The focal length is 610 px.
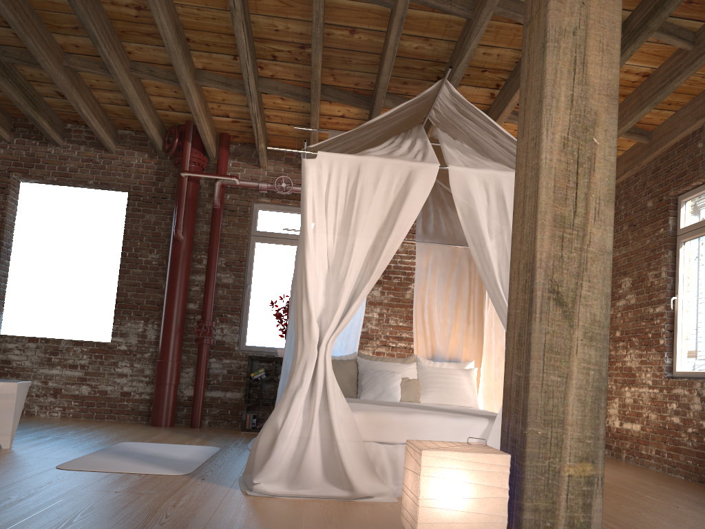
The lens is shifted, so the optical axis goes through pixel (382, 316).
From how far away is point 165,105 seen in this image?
6441mm

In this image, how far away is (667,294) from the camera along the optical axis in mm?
5907

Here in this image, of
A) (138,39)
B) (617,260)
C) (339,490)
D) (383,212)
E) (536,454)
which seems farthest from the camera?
(617,260)

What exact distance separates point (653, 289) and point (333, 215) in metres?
3.85

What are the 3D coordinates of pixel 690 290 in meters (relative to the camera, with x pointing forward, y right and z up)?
(5.68, 2.88, 0.25)

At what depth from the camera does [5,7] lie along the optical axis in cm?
450

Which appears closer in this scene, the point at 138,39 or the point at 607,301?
the point at 607,301

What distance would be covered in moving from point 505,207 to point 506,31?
72.3 inches

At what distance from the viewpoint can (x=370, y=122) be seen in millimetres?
3876

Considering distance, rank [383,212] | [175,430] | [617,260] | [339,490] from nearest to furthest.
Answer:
[339,490], [383,212], [175,430], [617,260]

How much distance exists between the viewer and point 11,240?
7062 mm

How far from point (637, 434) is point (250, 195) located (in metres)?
5.06

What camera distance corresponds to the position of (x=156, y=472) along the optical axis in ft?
12.8

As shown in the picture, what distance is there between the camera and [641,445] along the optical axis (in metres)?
6.13

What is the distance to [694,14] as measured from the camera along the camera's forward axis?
449cm

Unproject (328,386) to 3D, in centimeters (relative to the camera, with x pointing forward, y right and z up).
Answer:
(369, -33, -42)

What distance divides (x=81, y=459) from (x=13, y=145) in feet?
15.1

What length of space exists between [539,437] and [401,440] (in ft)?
6.10

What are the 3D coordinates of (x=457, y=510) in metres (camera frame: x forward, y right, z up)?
(2.03, 0.25, -0.65)

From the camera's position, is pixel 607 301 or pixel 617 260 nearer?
pixel 607 301

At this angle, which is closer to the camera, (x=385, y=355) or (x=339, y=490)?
(x=339, y=490)

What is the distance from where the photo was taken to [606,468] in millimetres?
5772

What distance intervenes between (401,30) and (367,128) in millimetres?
997
